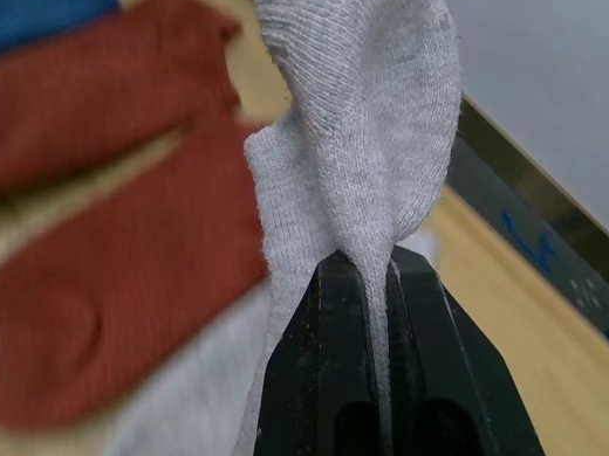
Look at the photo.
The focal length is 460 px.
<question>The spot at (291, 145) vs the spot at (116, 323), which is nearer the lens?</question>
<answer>spot at (291, 145)</answer>
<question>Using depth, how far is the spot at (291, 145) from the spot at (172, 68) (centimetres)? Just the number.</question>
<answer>15.1</answer>
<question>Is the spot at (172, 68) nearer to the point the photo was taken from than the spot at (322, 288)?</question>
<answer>No.</answer>
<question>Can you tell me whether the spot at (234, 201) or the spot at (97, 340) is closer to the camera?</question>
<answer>spot at (97, 340)</answer>
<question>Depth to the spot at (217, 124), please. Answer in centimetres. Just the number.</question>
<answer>23.1</answer>
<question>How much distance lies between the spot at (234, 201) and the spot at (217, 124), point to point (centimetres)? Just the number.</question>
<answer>4.8</answer>
